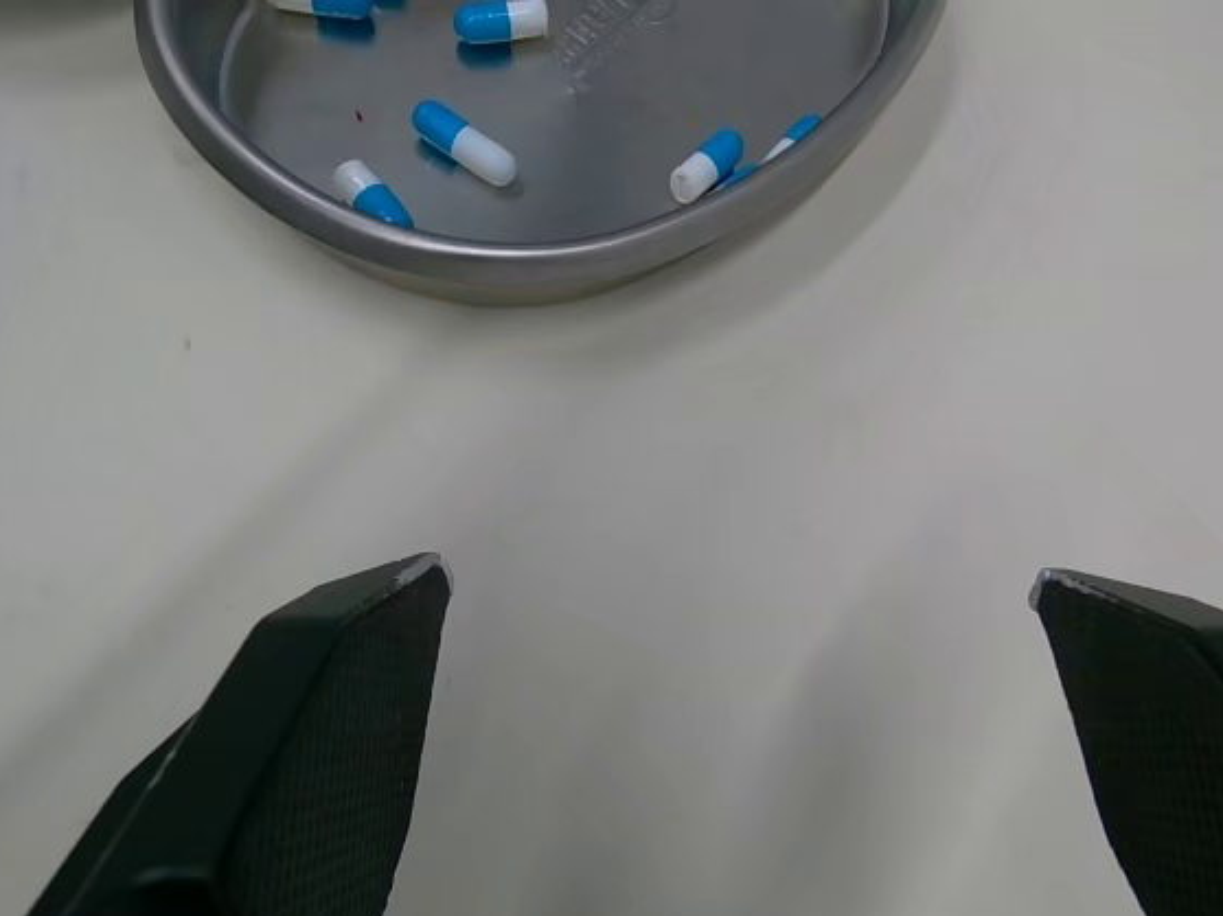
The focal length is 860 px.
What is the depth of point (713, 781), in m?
0.145
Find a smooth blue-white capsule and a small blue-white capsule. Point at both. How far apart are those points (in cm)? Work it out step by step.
Smooth blue-white capsule: at (441, 126), depth: about 16.9 cm
Small blue-white capsule: at (713, 163), depth: about 17.9 cm
Offset in the image plane: about 5.4 cm
Depth offset = 17.9 - 16.9 = 1.0 cm
Total distance = sqrt(offset in the image plane^2 + depth offset^2) = sqrt(5.4^2 + 1.0^2) = 5.5 cm
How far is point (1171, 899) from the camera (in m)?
0.075
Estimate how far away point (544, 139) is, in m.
0.179
